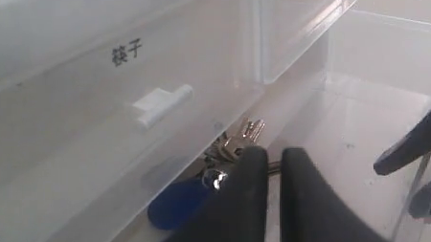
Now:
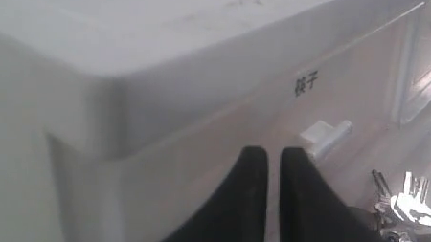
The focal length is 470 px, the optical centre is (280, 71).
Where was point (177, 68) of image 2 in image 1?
out of view
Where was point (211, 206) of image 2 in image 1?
on the gripper
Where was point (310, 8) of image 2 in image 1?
out of view
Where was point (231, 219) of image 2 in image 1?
on the gripper
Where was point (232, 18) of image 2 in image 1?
out of view
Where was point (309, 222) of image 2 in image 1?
on the gripper
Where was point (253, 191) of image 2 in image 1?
on the gripper
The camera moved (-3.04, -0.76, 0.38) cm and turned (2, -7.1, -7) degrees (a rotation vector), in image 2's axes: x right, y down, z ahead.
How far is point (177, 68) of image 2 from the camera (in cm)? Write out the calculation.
Same point in image 1: out of view, so can't triangulate
Estimated depth ≈ 7.8 cm
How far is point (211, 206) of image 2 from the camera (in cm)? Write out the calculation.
Same point in image 1: it moves with the camera, so can't triangulate
Estimated depth ≈ 8.6 cm
